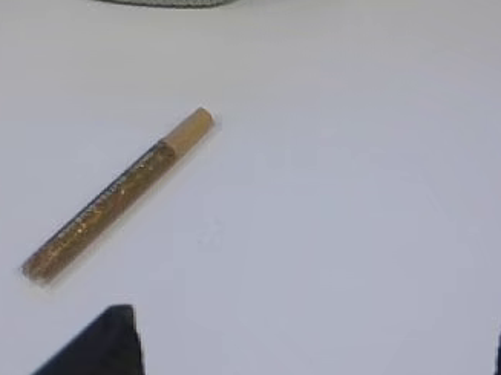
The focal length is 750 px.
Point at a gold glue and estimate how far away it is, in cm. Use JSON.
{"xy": [118, 195], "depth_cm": 39.0}
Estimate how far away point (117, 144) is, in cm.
42.4
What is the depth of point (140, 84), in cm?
45.2
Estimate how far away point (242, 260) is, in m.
0.379
